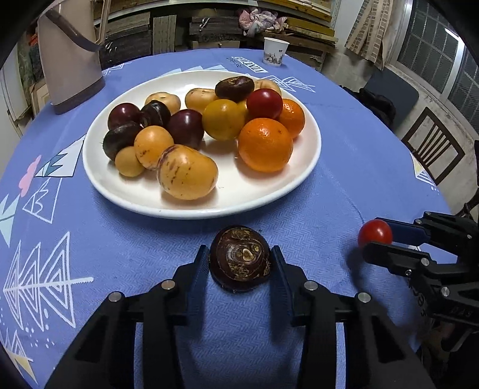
quick one: x, y, z of the large orange mandarin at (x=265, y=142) from the camera in centimeters? axes x right, y down, z forward.
(1.9, -4.7, 13.5)
Locate the paper cup in 3D relative to the camera. Output x, y, z in centimeters, where the axes are x right, y down, z forward.
(9.4, -42.4, 36.1)
